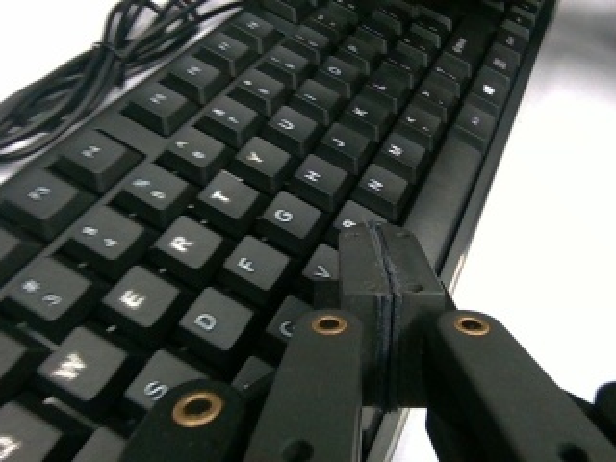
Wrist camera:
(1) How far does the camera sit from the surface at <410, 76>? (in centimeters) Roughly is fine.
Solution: 17cm
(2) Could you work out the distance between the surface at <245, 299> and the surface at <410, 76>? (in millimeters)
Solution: 120mm
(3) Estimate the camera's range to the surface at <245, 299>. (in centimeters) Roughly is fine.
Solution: 12cm
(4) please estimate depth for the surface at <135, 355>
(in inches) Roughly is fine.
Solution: 4in
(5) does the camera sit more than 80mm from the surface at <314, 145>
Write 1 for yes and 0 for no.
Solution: 1
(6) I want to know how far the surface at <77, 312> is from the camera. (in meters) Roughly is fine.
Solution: 0.11m
